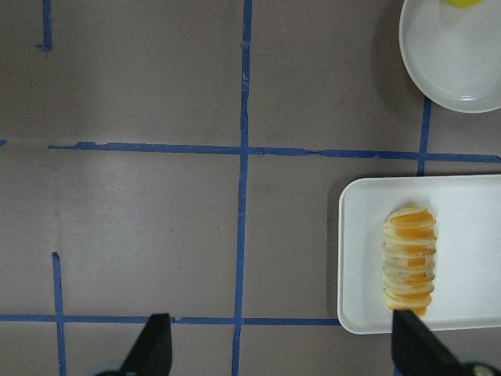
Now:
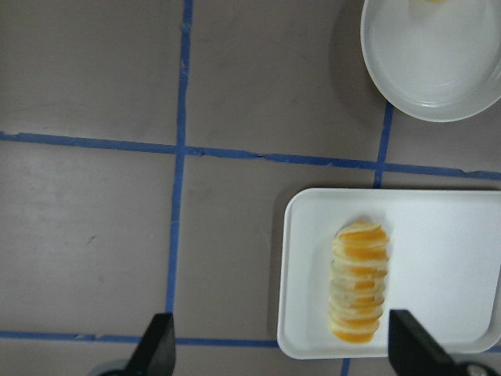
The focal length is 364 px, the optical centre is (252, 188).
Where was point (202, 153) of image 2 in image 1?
[263, 152]
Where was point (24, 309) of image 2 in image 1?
[112, 297]
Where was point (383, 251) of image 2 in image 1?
[432, 231]
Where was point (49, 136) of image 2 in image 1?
[133, 144]
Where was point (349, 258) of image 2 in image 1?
[400, 238]
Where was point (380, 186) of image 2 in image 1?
[423, 173]
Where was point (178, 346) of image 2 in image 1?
[248, 326]
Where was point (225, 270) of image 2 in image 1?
[286, 256]
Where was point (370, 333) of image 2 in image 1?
[424, 306]
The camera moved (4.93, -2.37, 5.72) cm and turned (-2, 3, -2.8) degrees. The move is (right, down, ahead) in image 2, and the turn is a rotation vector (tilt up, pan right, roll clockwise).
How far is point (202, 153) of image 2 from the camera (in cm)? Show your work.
Same point in image 1: (263, 152)
Lens distortion: small
Corrected for the turn = (263, 152) rotated by (2, -3, 2.8) degrees = (246, 139)
Disparity in x = 246 − 202 = 44 px
Pixels from centre = 246 − 252 = -6 px
Depth = (focal length × move right − pixels from centre × move ahead) / disparity = (364 × 4.93 − (-6) × 5.72) / 44 = (1794.52 − (-34.32)) / 44 = 1828.84 / 44 = 41.6 cm
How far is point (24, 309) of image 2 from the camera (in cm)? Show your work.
Same point in image 1: (112, 297)
Lens distortion: small
Corrected for the turn = (112, 297) rotated by (2, -3, 2.8) degrees = (86, 278)
Disparity in x = 86 − 24 = 62 px
Pixels from centre = 86 − 252 = -166 px
Depth = (focal length × move right − pixels from centre × move ahead) / disparity = (364 × 4.93 − (-166) × 5.72) / 62 = (1794.52 − (-949.52)) / 62 = 2744.04 / 62 = 44.3 cm
